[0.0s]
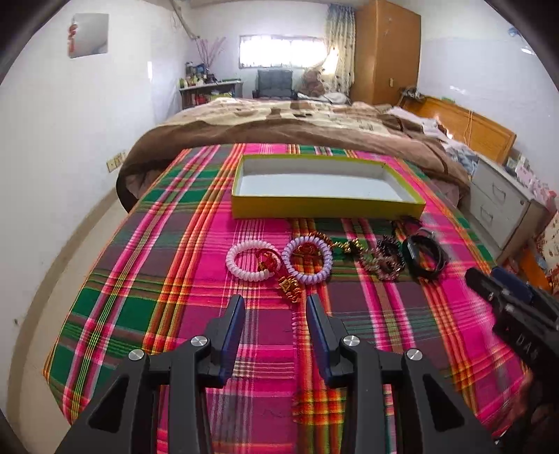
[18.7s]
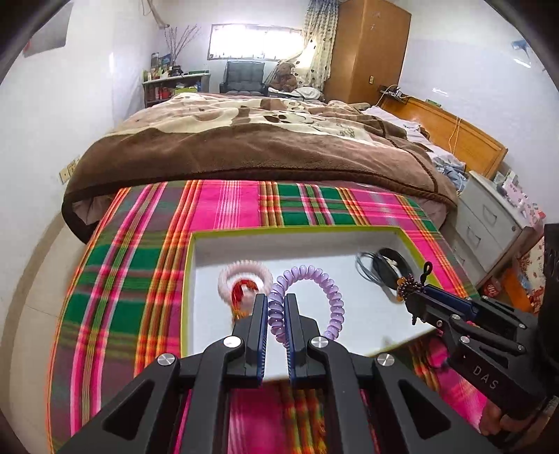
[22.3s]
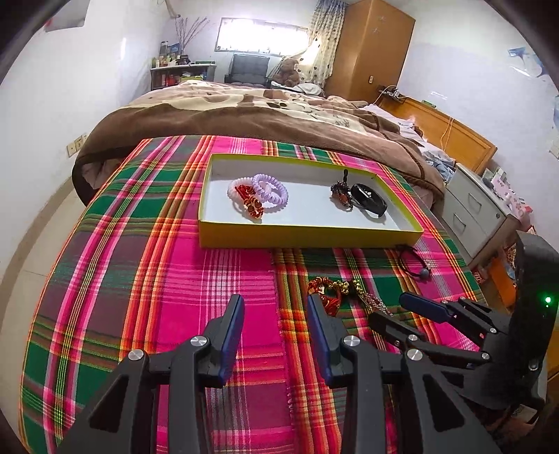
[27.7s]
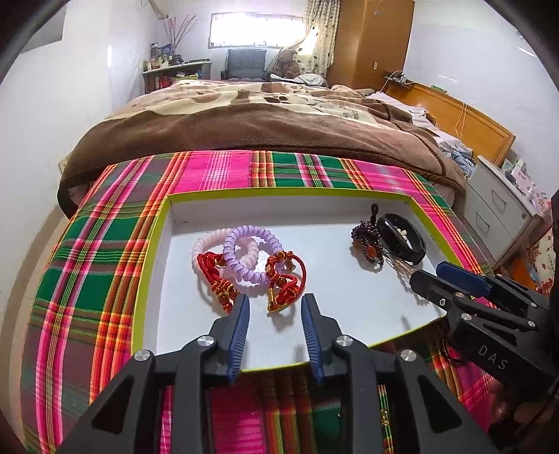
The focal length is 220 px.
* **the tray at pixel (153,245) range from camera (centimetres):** 14.4
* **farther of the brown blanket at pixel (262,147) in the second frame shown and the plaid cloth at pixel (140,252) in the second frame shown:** brown blanket
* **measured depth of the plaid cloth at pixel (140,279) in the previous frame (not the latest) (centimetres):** 15.9
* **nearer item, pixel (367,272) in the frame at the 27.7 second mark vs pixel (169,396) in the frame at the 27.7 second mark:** pixel (169,396) in the frame at the 27.7 second mark
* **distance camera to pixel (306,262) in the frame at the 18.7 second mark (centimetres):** 24.8
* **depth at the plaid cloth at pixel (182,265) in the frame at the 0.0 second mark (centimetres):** 20.9
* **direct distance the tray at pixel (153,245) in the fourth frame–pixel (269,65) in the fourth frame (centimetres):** 274.7
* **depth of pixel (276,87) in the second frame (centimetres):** 206.6
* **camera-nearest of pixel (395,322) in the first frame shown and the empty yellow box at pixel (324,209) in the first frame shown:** pixel (395,322) in the first frame shown
